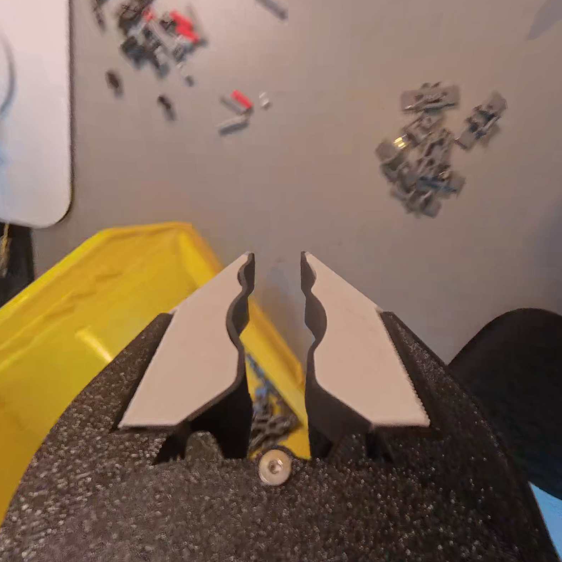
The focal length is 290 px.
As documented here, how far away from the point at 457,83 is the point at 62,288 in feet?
0.947

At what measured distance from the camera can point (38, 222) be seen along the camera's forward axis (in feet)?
0.795

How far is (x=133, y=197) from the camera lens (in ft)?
0.779

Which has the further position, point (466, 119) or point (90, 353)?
point (90, 353)

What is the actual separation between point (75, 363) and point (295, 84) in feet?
1.005

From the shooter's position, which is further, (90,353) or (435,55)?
(90,353)

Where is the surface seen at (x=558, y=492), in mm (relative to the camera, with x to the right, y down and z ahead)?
(235, 180, 238)

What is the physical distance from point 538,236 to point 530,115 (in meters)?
0.086

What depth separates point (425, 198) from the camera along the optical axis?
217 millimetres

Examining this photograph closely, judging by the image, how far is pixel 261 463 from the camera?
0.171 feet

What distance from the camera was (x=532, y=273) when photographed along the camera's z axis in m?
0.224

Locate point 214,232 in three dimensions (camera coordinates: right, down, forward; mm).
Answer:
(-55, -40, 238)

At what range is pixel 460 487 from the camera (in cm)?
5.2

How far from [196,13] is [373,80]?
134 millimetres

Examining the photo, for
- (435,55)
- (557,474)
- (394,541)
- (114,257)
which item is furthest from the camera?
(557,474)

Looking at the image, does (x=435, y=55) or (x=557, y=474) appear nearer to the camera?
(x=435, y=55)

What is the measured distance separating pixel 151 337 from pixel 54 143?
0.774 feet

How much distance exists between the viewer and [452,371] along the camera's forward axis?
236mm

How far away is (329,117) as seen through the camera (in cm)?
21.4

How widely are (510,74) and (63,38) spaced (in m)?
0.318

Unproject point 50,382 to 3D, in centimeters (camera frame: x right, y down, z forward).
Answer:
(-22.3, 9.8, 27.6)

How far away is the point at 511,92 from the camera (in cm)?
20.2

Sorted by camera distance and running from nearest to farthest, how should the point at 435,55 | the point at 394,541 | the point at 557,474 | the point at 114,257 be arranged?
the point at 394,541 < the point at 114,257 < the point at 435,55 < the point at 557,474
